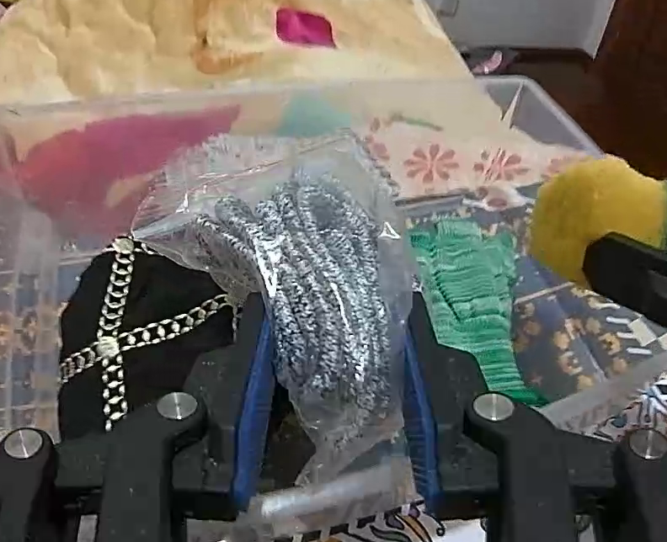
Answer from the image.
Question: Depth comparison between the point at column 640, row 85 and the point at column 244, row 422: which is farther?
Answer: point at column 640, row 85

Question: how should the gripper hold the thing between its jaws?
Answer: Gently but firmly, without tearing the plastic

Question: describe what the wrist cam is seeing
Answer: A black and blue gripper is holding a clear plastic bag of fuzzy grey material over a clear bin, with a green knitted item, a black item with chain-like trim and a yellow fuzzy object nearby.

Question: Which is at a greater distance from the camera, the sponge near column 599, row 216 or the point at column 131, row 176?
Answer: point at column 131, row 176

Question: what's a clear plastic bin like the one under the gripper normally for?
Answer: It's for storing and carrying loose items.

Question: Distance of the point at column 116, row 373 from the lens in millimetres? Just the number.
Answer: 154

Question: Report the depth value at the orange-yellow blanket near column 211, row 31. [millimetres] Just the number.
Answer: 607

